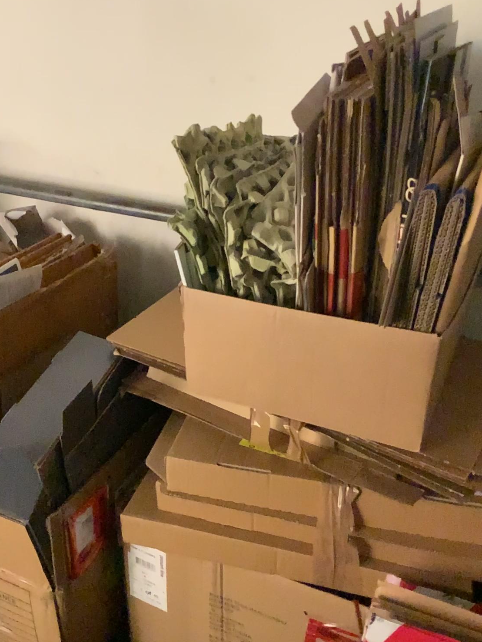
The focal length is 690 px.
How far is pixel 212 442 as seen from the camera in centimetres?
116

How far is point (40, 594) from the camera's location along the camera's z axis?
4.37 feet

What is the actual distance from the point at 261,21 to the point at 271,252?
0.56 metres

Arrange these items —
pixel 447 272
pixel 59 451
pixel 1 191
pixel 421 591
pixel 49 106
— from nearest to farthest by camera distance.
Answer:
pixel 447 272 < pixel 421 591 < pixel 59 451 < pixel 49 106 < pixel 1 191

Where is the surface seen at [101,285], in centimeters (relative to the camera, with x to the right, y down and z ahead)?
(-31, -8, 152)

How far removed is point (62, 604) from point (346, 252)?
93cm

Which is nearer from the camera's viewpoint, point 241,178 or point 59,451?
point 241,178

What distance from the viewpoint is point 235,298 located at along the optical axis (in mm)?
1041

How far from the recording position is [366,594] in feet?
3.66

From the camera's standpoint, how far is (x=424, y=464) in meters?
1.02

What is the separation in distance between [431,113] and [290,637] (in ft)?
3.15

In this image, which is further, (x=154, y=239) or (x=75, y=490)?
(x=154, y=239)

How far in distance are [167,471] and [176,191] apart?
676mm

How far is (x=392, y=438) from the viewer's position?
1.02m

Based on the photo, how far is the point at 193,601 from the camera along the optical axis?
1368 millimetres

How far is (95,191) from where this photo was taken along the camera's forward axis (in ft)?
5.36

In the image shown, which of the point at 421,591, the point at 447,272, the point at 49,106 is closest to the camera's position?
the point at 447,272

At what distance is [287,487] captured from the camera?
1.09 m

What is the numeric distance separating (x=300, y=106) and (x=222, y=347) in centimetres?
37

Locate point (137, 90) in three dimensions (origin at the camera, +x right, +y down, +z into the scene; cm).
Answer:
(-22, -50, 148)

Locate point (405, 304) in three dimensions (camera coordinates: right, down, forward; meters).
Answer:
(0.22, -0.02, 0.92)

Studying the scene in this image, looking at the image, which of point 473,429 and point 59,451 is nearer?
point 473,429

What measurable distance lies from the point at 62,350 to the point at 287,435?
50cm
